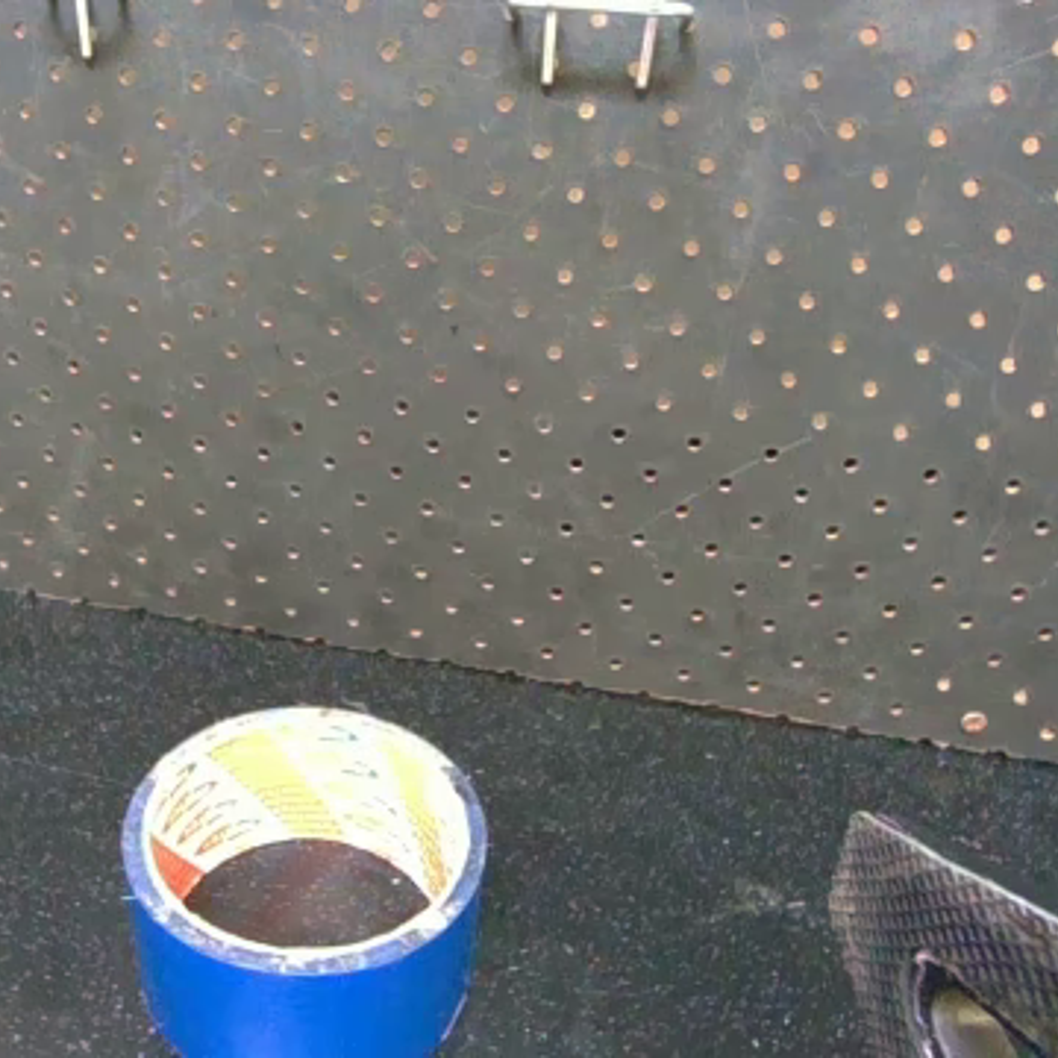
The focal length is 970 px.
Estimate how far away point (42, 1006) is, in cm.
25.2
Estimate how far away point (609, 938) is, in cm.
27.7
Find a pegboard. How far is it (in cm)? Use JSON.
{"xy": [768, 392], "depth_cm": 31.6}
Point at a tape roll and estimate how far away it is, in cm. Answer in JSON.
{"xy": [298, 777], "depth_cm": 28.4}
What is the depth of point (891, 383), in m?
0.31
